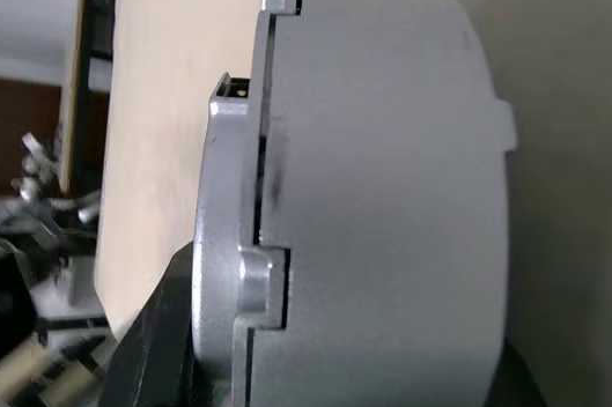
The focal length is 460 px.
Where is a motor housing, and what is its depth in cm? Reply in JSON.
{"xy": [381, 202], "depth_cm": 5.6}
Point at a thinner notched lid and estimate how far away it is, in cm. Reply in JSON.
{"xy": [229, 202], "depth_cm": 6.2}
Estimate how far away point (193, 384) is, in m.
0.07
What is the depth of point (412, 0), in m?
0.07
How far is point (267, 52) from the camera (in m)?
0.06
